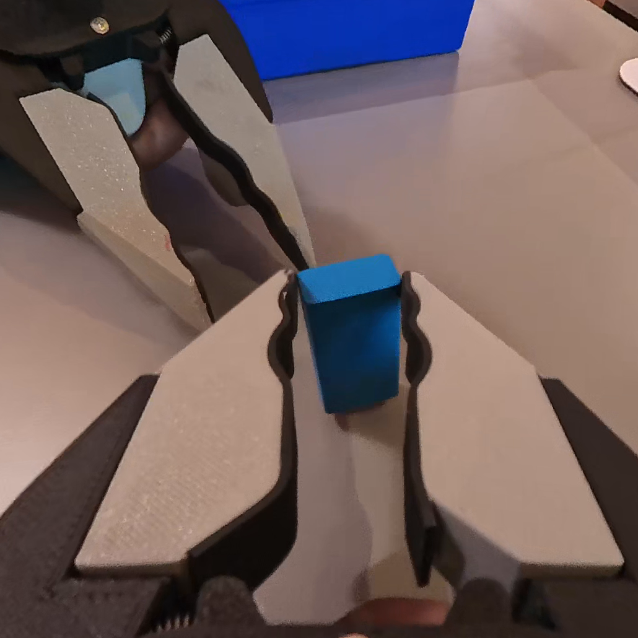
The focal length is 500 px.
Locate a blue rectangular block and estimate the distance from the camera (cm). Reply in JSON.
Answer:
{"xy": [353, 340], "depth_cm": 15.7}

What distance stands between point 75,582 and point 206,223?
221 millimetres

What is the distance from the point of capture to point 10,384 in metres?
0.209

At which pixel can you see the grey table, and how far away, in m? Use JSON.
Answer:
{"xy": [560, 310], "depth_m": 0.224}

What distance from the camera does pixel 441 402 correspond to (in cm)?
8.7

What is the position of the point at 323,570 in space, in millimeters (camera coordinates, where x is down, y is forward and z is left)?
(82, 162, -2)

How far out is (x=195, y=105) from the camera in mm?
196

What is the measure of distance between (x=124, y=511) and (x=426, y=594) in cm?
12.2

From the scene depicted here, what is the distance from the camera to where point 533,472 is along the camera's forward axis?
0.241 ft

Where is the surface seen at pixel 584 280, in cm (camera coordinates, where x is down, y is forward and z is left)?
(-1.9, 23.4, -13.0)

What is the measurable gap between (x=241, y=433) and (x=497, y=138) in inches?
11.46

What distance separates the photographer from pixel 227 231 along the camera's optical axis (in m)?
0.262

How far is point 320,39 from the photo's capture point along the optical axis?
33.9 centimetres

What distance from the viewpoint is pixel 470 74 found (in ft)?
1.174

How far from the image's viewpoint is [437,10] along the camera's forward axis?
0.346 m
